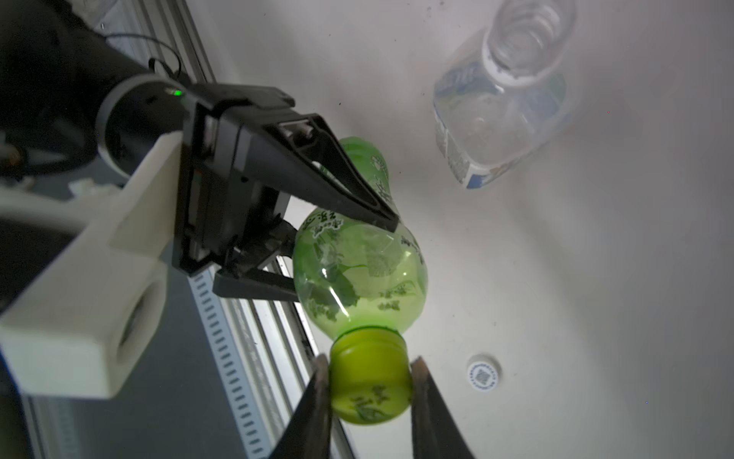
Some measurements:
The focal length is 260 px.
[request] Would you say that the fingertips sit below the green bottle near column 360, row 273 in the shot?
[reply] yes
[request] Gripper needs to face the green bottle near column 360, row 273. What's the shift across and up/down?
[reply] left by 5 mm and up by 25 mm
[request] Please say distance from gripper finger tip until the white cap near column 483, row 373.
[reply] 229 mm
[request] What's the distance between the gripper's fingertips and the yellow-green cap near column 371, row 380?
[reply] 17 mm
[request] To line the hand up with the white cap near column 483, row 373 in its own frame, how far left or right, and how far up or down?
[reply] right by 117 mm and down by 159 mm
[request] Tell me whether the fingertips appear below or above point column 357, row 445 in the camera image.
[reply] above
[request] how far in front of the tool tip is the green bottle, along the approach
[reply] 25 mm
